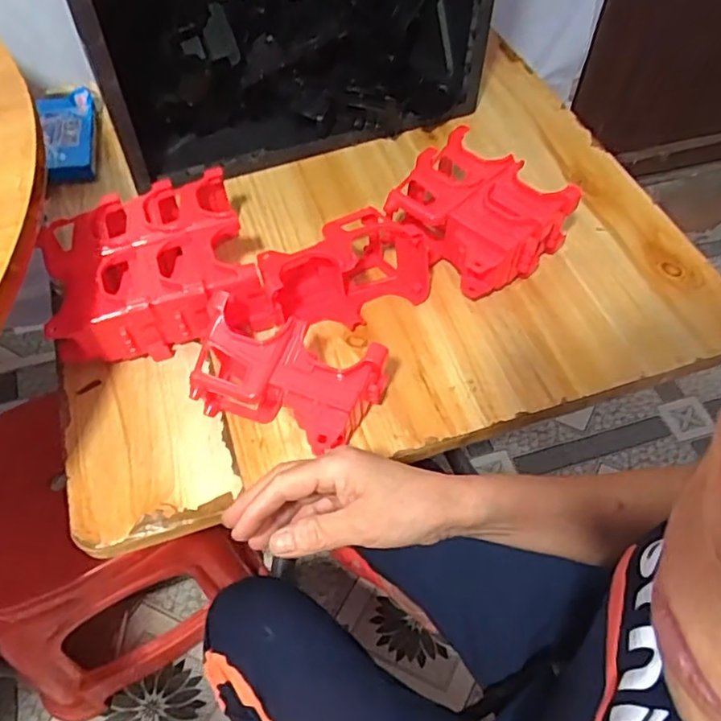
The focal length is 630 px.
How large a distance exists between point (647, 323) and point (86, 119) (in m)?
0.667

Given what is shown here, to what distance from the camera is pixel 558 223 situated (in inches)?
24.07

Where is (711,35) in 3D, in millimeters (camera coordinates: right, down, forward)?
(746, -690, 1331)

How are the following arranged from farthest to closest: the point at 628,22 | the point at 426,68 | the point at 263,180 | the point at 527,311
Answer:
1. the point at 628,22
2. the point at 426,68
3. the point at 263,180
4. the point at 527,311

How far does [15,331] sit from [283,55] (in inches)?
32.31

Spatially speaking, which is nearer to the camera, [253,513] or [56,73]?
[253,513]

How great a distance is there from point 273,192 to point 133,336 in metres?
0.253

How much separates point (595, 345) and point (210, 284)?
356mm

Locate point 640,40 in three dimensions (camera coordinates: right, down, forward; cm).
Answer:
(57.5, -65.8, 128.8)

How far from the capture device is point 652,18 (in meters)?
1.256

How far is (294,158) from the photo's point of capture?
74.1 centimetres

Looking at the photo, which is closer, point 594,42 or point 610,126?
point 594,42

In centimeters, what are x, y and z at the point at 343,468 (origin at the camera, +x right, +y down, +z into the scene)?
(-1.0, 6.5, 37.7)

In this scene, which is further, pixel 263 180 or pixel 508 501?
pixel 263 180

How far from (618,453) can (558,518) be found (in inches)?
32.07

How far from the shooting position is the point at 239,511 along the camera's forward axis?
418 mm

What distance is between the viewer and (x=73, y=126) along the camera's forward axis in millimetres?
733

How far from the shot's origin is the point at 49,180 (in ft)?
2.254

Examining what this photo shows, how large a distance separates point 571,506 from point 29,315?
3.665 ft

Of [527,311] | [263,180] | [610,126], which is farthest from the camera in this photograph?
[610,126]

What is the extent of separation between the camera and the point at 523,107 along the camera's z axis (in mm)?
828

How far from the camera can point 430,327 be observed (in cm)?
60.3

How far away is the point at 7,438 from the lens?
2.259 feet
